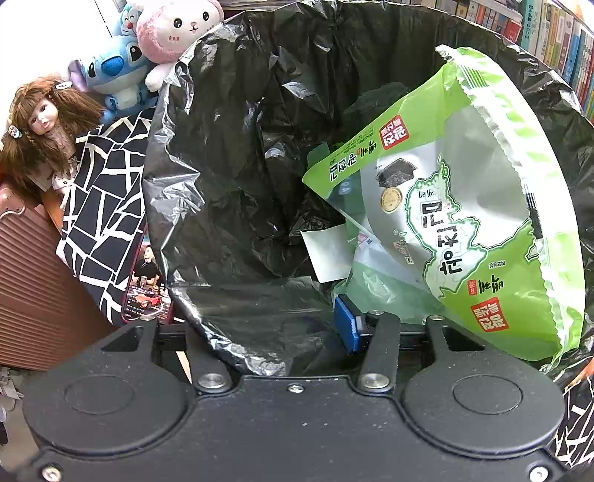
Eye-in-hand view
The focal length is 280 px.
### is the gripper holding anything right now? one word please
no

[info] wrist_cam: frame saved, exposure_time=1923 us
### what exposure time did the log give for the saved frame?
the log gave an exposure time of 1923 us.

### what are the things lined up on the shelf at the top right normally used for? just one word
reading

### How far does the black trash bag @ (230, 156) lie from the point of view of this shot? (in inches)
Around 8.0 inches

### Estimate how far the black trash bag @ (230, 156) lies from the spot at pixel (146, 184) in the physical scene. (in inches)
Around 4.5 inches

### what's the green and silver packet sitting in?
a bin with a black liner

### Which sits in front relative to the camera, the spot at pixel (135, 152) or the spot at pixel (209, 62)?
The spot at pixel (209, 62)

